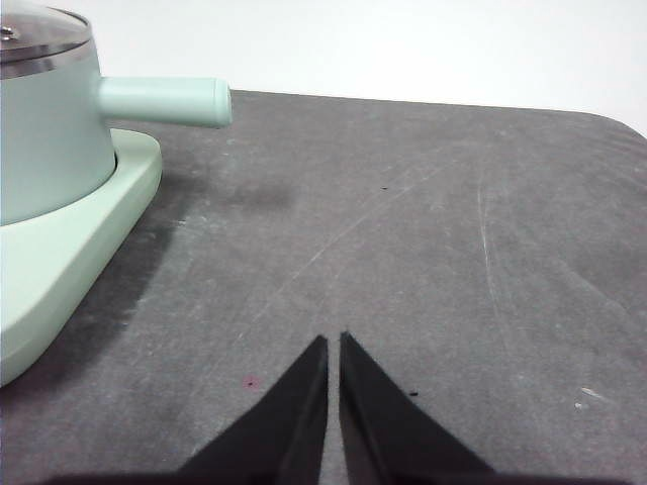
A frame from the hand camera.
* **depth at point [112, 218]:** 28.6 centimeters.
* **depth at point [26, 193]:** 26.1 centimeters.
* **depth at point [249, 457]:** 7.0 centimeters.
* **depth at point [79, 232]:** 26.0 centimeters.
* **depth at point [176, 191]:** 41.8 centimeters.
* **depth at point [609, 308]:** 32.1 centimeters.
